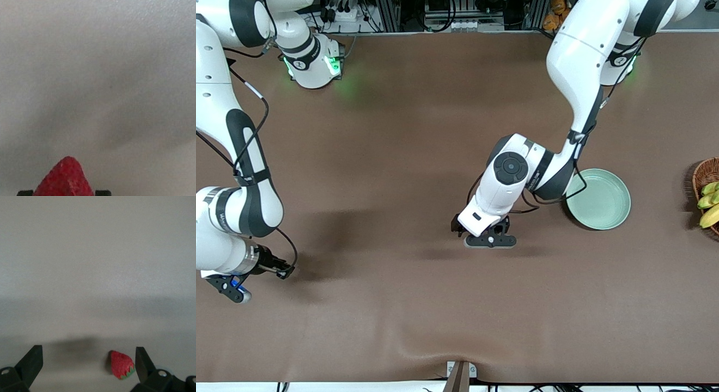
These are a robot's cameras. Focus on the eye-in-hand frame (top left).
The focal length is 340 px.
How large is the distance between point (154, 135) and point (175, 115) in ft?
0.058

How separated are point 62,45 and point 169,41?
2.44 inches

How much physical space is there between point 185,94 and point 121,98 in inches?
1.48

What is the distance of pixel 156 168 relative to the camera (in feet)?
0.689

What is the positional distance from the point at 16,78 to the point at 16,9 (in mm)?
41

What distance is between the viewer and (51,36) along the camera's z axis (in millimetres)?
194

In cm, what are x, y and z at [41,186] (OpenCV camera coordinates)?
(-2.5, 3.9, 14.8)

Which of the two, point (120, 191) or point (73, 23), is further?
point (120, 191)

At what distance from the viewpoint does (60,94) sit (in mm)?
202

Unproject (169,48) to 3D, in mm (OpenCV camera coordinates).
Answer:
(41, -28, 193)

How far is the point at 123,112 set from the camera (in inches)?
7.98

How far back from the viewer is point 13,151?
0.212 meters

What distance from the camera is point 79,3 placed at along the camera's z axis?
0.189m

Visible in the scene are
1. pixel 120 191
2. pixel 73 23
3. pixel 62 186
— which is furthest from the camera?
pixel 120 191

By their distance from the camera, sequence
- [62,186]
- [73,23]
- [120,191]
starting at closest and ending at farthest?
[62,186]
[73,23]
[120,191]

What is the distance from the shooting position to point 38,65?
0.198 m

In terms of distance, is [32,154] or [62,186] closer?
[62,186]

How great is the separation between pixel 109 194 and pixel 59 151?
0.065m

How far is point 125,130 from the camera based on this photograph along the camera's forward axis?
0.205m

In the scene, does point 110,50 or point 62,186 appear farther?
point 110,50

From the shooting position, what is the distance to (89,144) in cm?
20.8

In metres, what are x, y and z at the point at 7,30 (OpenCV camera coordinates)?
(-0.054, -0.040, 0.194)

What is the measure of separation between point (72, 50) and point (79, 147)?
60 mm
